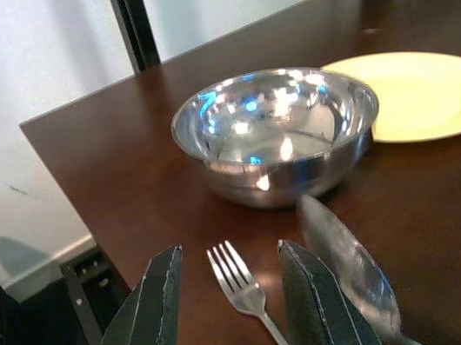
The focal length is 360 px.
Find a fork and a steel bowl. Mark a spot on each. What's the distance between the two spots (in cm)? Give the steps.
Fork: at (238, 282), depth ~ 24.7 cm
Steel bowl: at (273, 136), depth ~ 32.6 cm
Difference in the image plane ~ 12.4 cm
Depth difference = 32.6 - 24.7 = 7.9 cm
Straight-line distance = sqrt(difference in the image plane**2 + depth difference**2) = sqrt(12.4**2 + 7.9**2) = 14.7 cm
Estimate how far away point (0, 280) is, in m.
1.01
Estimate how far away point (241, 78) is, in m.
0.35
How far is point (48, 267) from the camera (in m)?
1.07
